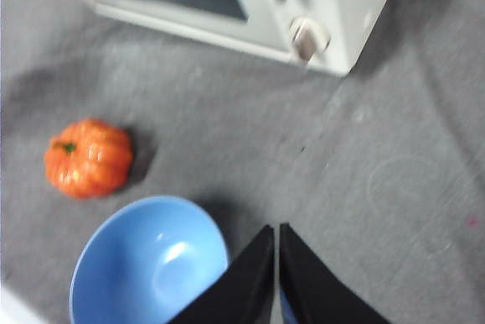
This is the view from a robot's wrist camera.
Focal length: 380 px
Query: Does the orange pumpkin seen at (88, 159) fall inside the left half of the frame?
Result: yes
Query: To tow the blue bowl seen at (157, 253) toward the nearer side edge of the picture, do you pull it right?
Result: no
